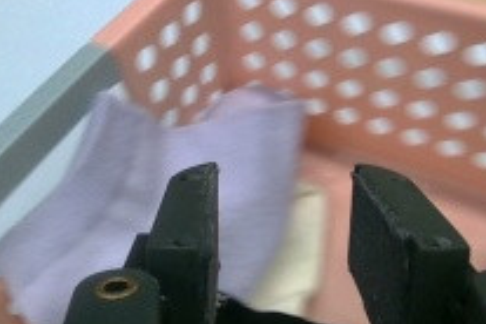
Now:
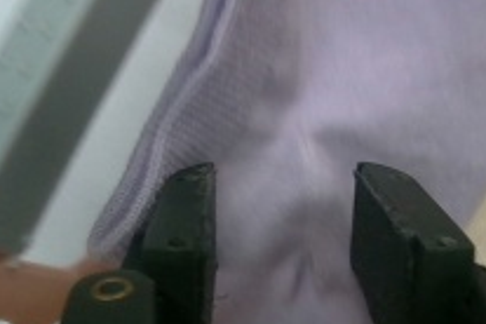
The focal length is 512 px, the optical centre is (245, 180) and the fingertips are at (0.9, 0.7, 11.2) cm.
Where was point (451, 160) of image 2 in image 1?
[240, 256]
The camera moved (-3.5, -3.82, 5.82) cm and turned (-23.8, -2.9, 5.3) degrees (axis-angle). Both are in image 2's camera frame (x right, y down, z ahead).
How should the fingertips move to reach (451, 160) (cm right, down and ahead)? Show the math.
Same point in image 1: (240, 256)
Lens distortion: small
With the camera's turn undone = (240, 256) rotated by (23.8, 2.9, -5.3) degrees = (264, 39)
Shift in x = 264 - 451 = -187 px
Pixels from centre = 264 - 245 = 19 px
Depth = (focal length * move right - pixels from centre * move ahead) / shift = (512 * (-3.5) - 19 * 5.82) / (-187) = (-1792 - 110.58) / (-187) = -1902.58 / (-187) = 10.2 cm
Right of the camera = (x - centre x) * depth / focal length = (451 - 245) * 10.2 / 512 = 4.1 cm
Down from the camera = (y - centre y) * depth / focal length = (160 - 180) * 10.2 / 512 = -0.4 cm
Offset = (right, down, depth) - fingertips = (4.1, -0.4, 10.2) - (0.9, 0.7, 11.2) = (3.2, -1.1, -1.0) cm
Between the fingers? maybe
